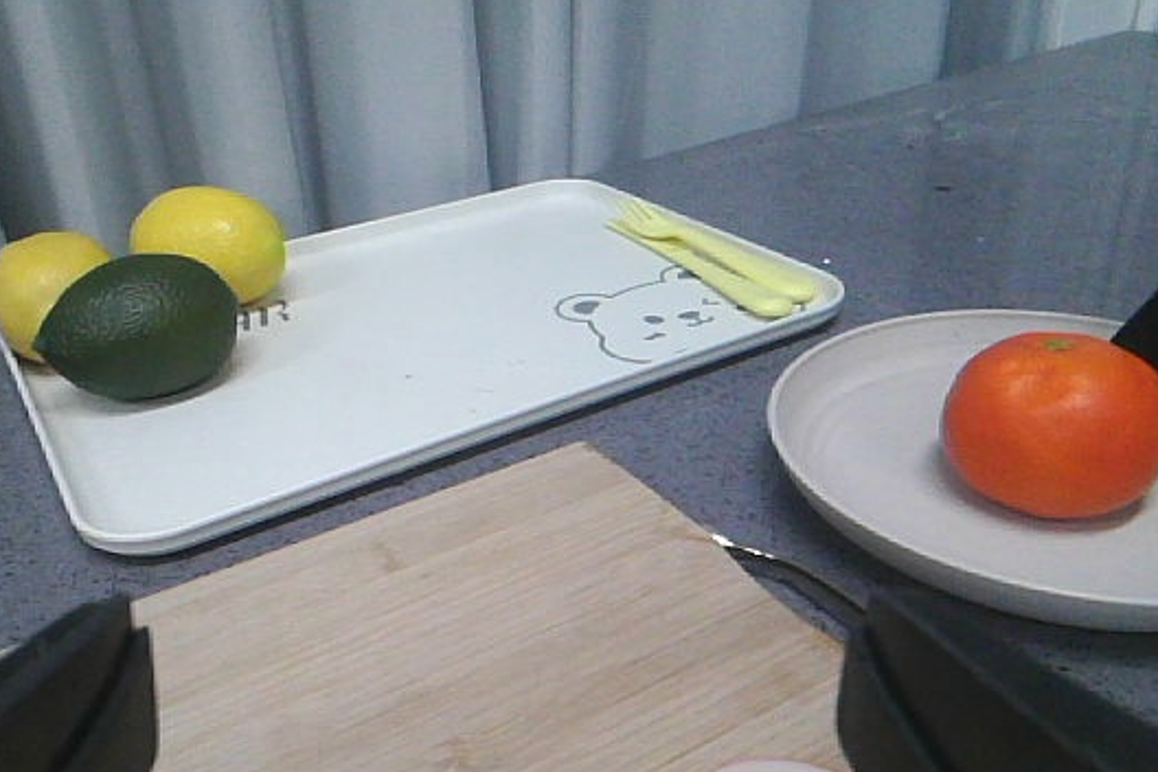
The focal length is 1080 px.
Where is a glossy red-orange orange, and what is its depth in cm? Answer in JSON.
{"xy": [1060, 424], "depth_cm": 36.1}
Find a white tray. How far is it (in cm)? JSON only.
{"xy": [422, 332], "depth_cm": 54.7}
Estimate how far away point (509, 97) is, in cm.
73.9
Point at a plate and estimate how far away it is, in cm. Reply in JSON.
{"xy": [856, 406], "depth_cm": 45.2}
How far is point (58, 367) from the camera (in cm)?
46.5
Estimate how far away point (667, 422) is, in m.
0.463
